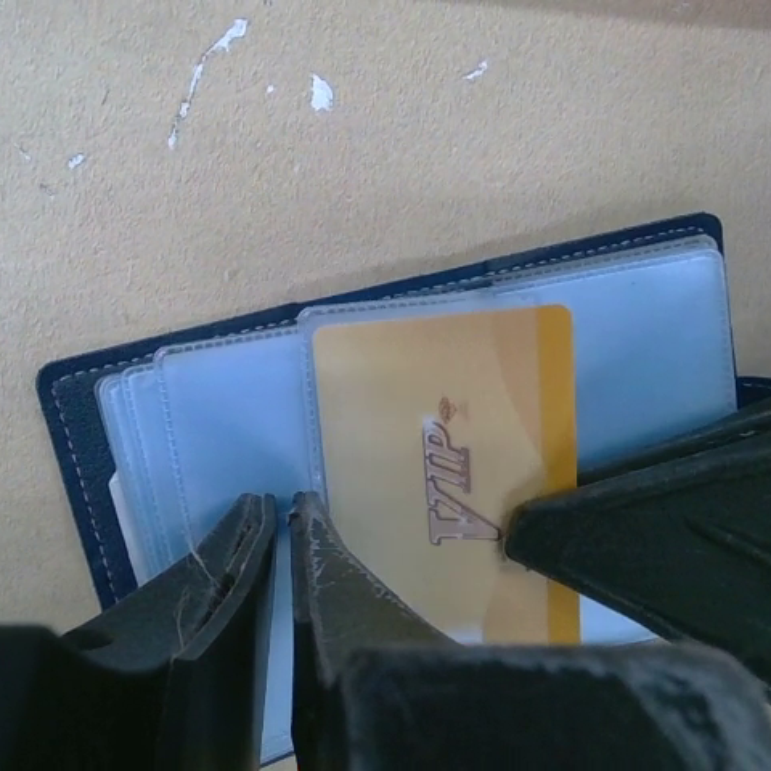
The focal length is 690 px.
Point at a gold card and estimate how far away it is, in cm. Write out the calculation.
Position in the image: (445, 400)
Edge pixels: (327, 483), (576, 473)
Size in pixels = √((576 - 327)² + (483 - 473)²) = 249 px
Real size ≈ 5.4 cm
Distance from the camera = focal length · real size / size in pixels = 690 · 5.4 / 249 = 15.0 cm
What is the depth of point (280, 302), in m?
0.153
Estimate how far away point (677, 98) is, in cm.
16.7
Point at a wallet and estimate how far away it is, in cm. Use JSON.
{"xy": [180, 418], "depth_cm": 14.3}
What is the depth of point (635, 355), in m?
0.158
